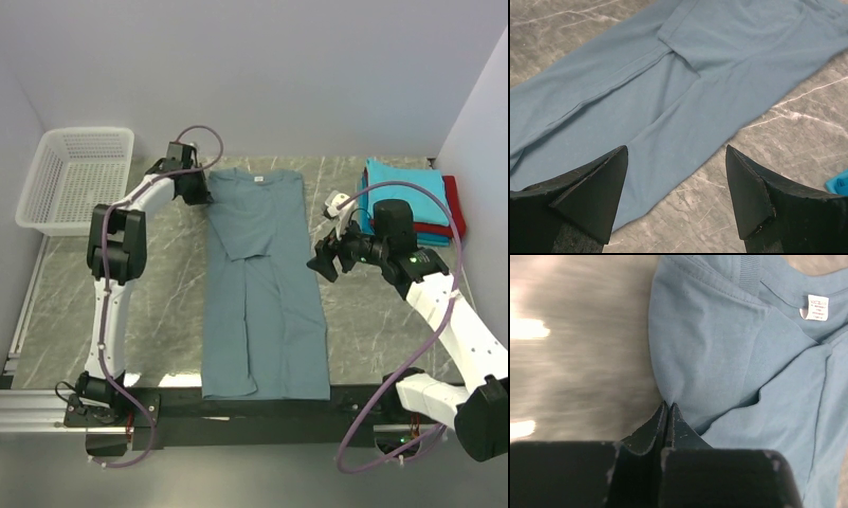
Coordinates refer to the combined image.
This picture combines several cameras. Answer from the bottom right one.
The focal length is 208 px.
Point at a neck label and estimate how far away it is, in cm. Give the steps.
Position in the image: (817, 307)
Edge pixels: (812, 319), (816, 296)
Size in the image = sqrt((816 - 812)**2 + (319 - 296)**2) = 23 px
True size ~ 2.1 cm
Depth = focal length * true size / size in the image = 208 * 2.1 / 23 = 19.0 cm
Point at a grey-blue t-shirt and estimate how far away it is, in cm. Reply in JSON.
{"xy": [721, 350], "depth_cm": 15.9}
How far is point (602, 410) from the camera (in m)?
0.131
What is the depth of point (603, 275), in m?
0.111
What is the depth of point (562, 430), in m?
0.123
